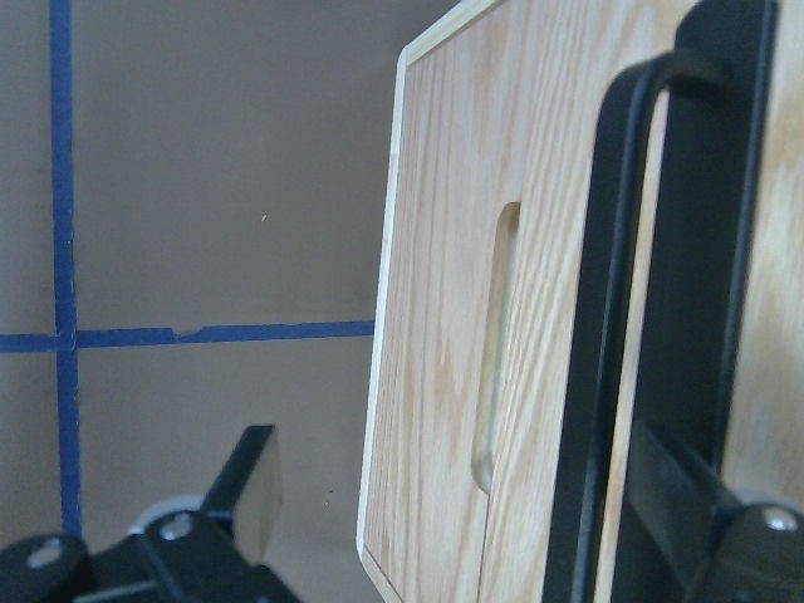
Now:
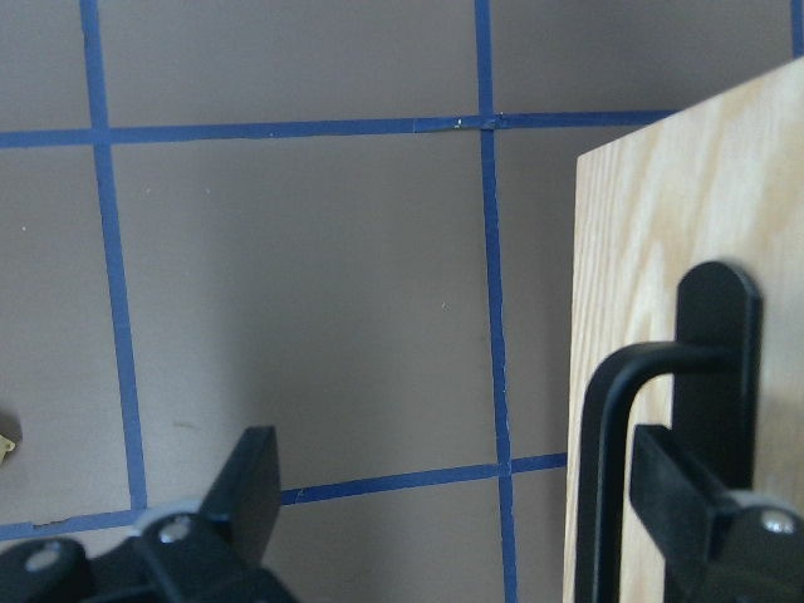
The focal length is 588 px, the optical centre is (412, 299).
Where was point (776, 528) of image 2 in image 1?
on the gripper
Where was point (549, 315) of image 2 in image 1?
[141, 154]
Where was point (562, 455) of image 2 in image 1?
[150, 331]
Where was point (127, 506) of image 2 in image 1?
out of view
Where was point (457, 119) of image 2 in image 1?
out of view
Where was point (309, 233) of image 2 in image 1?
out of view
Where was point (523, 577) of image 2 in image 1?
[88, 480]
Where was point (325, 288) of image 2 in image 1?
out of view
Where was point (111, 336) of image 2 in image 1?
out of view
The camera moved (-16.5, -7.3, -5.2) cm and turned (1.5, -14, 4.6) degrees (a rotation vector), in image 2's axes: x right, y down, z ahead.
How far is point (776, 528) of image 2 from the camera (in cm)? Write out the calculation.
Match in image 1: it moves with the camera, so can't triangulate
Depth by eye ≈ 9.7 cm
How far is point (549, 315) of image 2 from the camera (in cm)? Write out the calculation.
Match in image 1: (141, 154)
Lens distortion: small
Corrected for the turn = (141, 154) rotated by (-1.5, 14, -4.6) degrees = (292, 196)
Parallax in x = 292 - 549 = -257 px
Pixels from centre = 292 - 412 = -120 px
Depth = (focal length × move right - pixels from centre × move ahead) / parallax = (588 × (-16.5) - (-120) × (-5.2)) / (-257) = (-9702 - 624) / (-257) = -10326 / (-257) = 40.2 cm
